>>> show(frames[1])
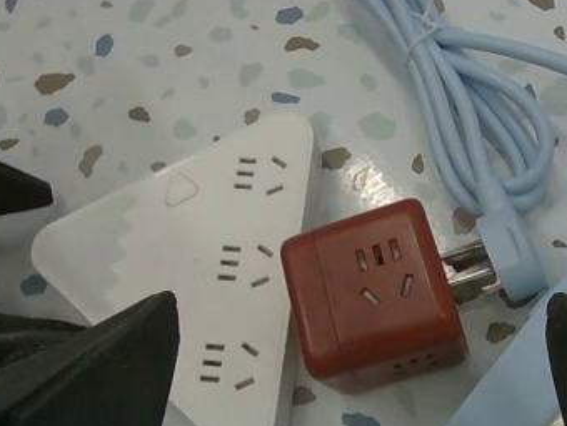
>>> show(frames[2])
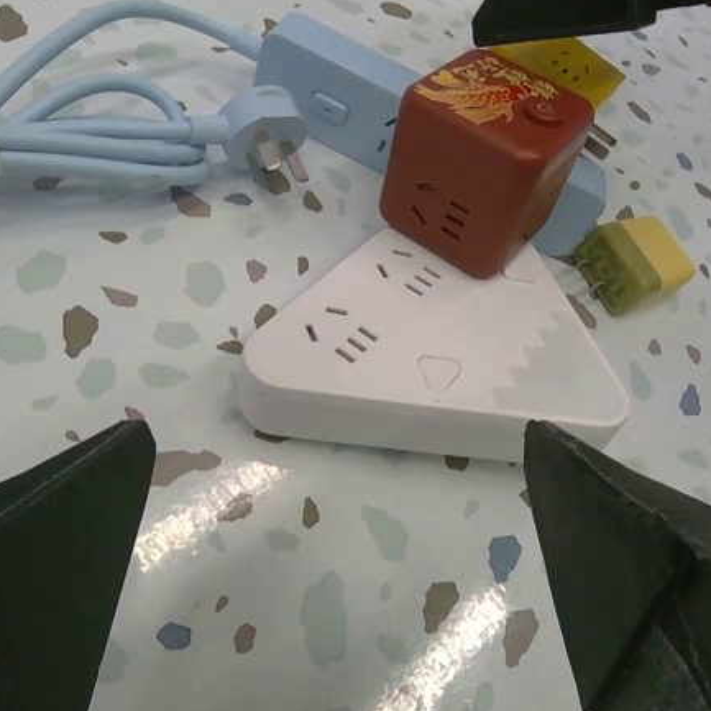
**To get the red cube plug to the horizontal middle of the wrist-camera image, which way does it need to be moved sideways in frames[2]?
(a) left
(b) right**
a

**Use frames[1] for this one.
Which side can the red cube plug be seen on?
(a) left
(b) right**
b

